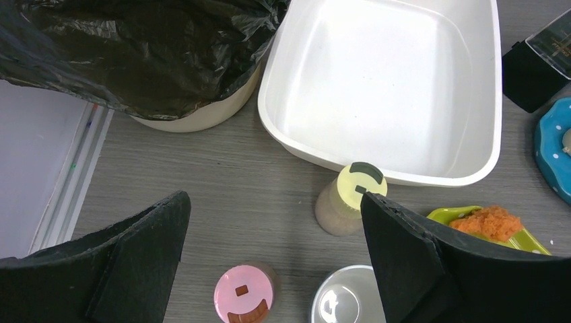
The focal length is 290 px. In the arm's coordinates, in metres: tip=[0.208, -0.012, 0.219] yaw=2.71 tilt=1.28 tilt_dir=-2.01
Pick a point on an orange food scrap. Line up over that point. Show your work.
Orange food scrap: pixel (490, 222)
Spot straight below the gripper: (277, 248)
Offset right in the picture ≈ 0.233 m
Offset up in the picture ≈ 0.020 m
Picture right, in the arm's axes = (cos(yaw), sin(yaw)) = (cos(2.71), sin(2.71)) = (-0.908, 0.418)
Picture up, in the arm's axes = (-sin(yaw), cos(yaw)) = (-0.418, -0.908)
Move = offset right · picture right + offset up · picture up = 0.233 · (-0.908, 0.418) + 0.020 · (-0.418, -0.908) = (-0.220, 0.079) m
Target = tip + move = (0.208, -0.012) + (-0.220, 0.079) = (-0.012, 0.067) m
Length of the move = √((-0.220)² + 0.079²) = 0.234 m
Lined up before moving (within 0.02 m)? 0.234 ≥ 0.02, so no
